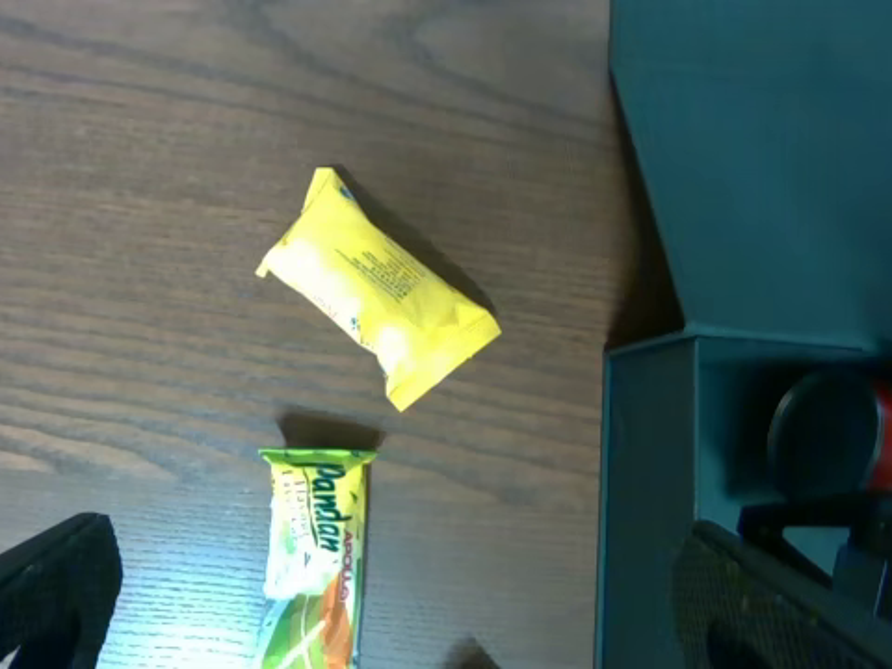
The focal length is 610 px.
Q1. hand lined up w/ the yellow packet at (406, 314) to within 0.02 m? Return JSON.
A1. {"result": false}

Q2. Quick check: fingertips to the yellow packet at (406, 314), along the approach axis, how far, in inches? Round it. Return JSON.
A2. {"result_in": 7}

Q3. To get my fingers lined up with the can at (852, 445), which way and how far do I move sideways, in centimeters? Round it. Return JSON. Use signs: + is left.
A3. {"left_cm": -18}

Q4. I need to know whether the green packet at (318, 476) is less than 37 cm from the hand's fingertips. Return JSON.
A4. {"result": true}

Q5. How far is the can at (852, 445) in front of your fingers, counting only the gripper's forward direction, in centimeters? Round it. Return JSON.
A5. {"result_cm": 12}

